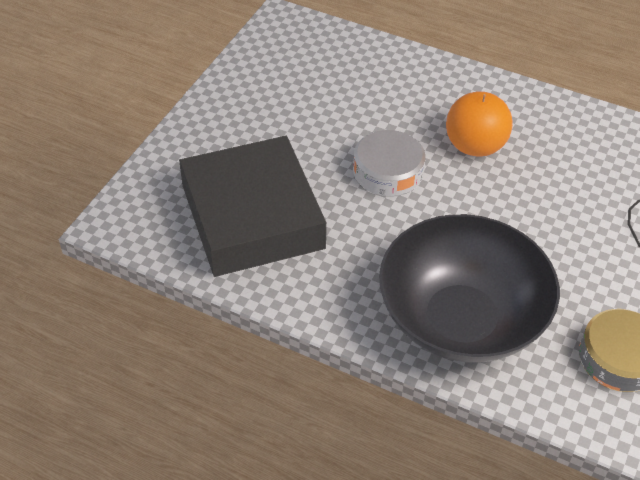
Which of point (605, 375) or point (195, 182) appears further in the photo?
point (195, 182)

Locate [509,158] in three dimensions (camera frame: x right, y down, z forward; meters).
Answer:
(0.233, -0.100, 1.235)

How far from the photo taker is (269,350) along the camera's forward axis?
1.907 metres

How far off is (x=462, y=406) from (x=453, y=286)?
0.148 m

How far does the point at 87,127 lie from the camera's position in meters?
2.293

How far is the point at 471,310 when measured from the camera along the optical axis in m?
1.079

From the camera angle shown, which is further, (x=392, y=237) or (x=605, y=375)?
(x=392, y=237)

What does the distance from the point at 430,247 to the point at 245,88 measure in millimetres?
366

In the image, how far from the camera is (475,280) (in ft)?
3.621

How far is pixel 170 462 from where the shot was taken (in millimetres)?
1753

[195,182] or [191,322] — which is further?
[191,322]

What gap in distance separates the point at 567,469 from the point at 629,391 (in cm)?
79.0

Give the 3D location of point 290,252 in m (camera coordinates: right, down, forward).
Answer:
(-0.033, 0.014, 1.120)

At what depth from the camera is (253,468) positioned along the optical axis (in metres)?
1.748

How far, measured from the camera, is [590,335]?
40.26 inches

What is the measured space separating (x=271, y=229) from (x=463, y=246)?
0.213 m

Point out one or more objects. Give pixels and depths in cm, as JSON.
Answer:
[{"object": "bowl", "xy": [469, 287], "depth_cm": 109.9}]

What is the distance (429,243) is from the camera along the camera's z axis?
110.0 cm
